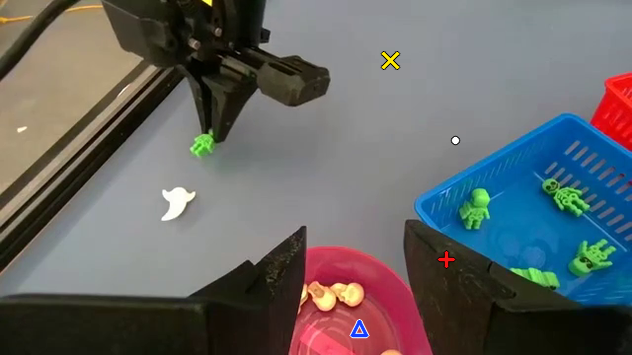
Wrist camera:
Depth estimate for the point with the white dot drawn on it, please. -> I'd estimate 30.5 centimetres.
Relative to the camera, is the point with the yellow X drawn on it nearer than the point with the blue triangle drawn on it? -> no
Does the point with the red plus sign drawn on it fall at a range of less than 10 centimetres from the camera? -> yes
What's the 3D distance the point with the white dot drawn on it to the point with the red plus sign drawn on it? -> About 25.7 centimetres, straight-line.
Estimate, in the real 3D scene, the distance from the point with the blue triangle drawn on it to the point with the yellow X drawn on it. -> Around 29.1 centimetres.
